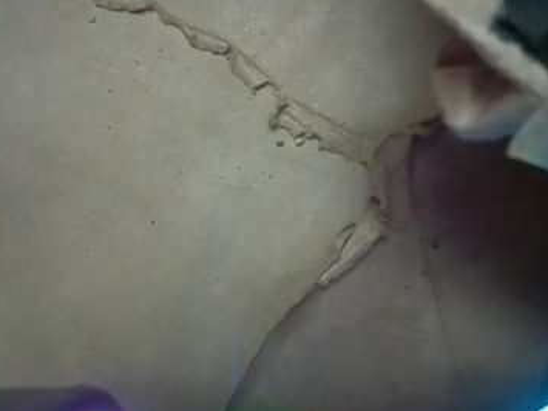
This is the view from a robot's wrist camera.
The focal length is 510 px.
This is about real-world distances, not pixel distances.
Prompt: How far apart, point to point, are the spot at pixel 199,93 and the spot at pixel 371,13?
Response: about 4.0 cm

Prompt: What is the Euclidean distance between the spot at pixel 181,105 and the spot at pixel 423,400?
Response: about 8.4 cm

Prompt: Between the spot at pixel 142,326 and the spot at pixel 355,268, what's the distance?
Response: about 4.9 cm

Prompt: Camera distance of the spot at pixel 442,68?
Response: about 10.6 cm

